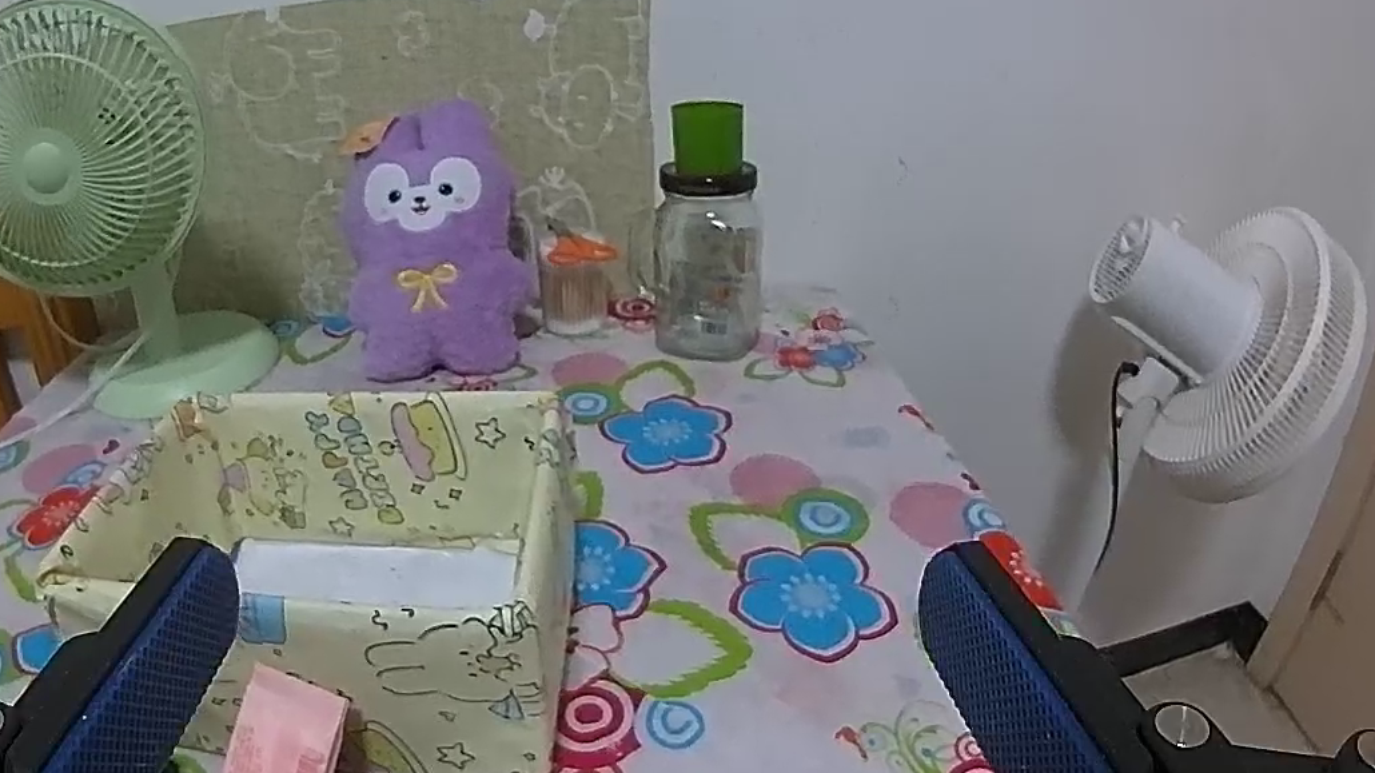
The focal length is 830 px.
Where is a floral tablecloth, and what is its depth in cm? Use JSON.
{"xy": [796, 601], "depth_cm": 37.3}
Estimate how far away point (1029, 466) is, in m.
0.840
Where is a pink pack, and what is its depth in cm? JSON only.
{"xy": [283, 746], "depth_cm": 24.4}
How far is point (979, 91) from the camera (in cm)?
68.3
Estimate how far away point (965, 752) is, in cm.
27.5
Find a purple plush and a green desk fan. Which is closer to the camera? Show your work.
Purple plush: at (429, 240), depth ≈ 60.5 cm
Green desk fan: at (75, 184), depth ≈ 46.6 cm
Depths: 46.6 < 60.5
Closer to the camera: green desk fan
